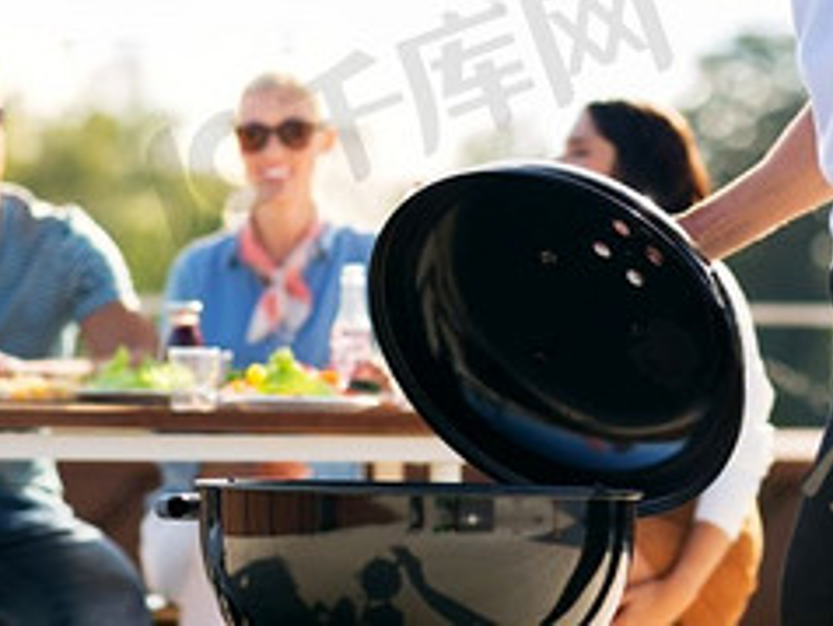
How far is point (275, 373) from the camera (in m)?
4.191
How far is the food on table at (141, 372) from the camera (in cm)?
425.2
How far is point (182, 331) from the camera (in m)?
4.619
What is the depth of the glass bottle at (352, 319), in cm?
471.1
